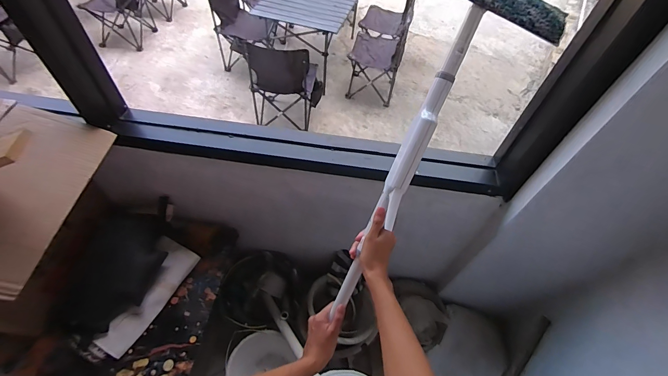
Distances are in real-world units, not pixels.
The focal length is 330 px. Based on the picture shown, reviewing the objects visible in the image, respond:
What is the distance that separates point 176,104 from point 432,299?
5.880 feet

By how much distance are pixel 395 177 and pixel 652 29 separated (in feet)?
1.384

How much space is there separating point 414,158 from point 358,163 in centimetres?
31.2

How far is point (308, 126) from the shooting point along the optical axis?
198.4cm

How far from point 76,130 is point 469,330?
1330 mm

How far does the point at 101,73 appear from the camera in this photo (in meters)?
0.791

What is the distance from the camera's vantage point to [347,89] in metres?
2.273

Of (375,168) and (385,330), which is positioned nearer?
(385,330)

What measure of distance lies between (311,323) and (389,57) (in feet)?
6.422

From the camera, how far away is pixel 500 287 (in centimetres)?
103.2

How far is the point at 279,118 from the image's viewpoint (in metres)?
1.926

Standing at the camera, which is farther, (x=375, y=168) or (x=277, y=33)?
(x=277, y=33)

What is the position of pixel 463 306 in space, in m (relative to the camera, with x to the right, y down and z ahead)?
(0.472, 0.432, 1.194)

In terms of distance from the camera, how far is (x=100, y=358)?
33.50 inches

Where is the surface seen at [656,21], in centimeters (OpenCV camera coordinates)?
(45.7, -23.6, 46.4)

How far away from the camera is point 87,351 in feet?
2.770

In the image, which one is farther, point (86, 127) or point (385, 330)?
point (86, 127)

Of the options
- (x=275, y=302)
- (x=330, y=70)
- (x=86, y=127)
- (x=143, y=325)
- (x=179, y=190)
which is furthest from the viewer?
(x=330, y=70)

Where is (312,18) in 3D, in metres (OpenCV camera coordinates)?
(-0.131, -1.055, 2.039)

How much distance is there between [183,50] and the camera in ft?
8.126

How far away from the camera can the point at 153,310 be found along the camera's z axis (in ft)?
3.047

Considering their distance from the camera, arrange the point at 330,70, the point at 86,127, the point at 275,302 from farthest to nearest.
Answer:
the point at 330,70, the point at 275,302, the point at 86,127

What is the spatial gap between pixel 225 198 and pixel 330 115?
1222 mm
